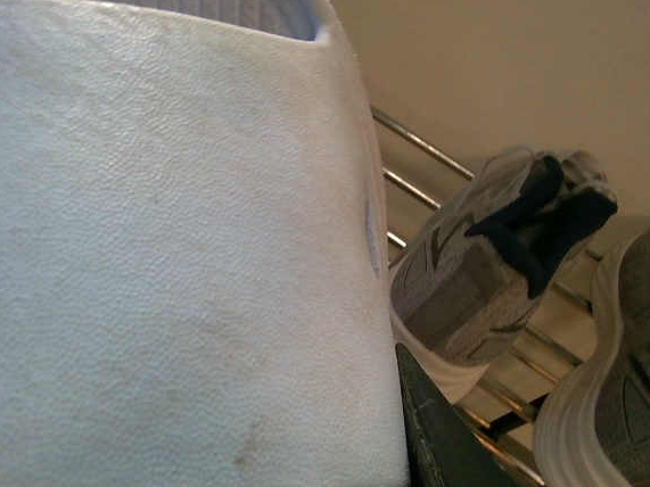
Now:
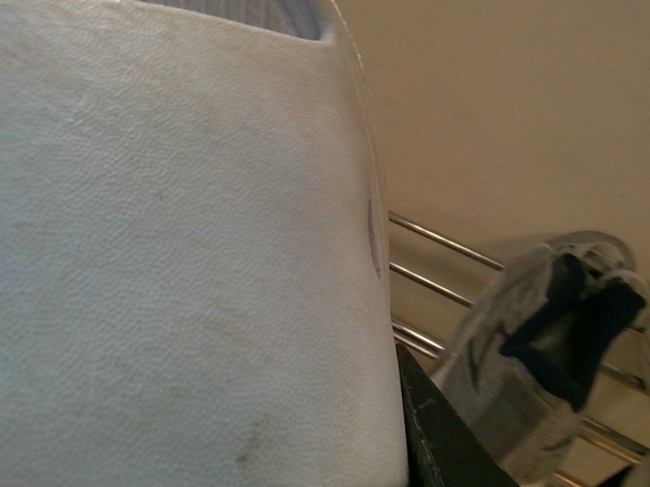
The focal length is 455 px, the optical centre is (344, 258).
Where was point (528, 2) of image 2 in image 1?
out of view
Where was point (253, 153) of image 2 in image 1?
moved
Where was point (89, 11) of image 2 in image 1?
moved
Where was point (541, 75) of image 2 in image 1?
out of view
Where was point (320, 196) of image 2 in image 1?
moved
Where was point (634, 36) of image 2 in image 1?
out of view
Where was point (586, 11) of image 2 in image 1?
out of view
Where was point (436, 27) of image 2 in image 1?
out of view
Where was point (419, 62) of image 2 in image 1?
out of view
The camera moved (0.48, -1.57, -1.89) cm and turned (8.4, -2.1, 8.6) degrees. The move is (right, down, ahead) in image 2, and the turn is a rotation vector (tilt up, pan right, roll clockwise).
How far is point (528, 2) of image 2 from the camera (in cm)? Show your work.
Match in image 1: out of view, so can't triangulate
Depth by eye ≈ 32.3 cm
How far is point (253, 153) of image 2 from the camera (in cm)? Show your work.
Match in image 1: it moved, so can't triangulate
Depth by eye ≈ 6.7 cm
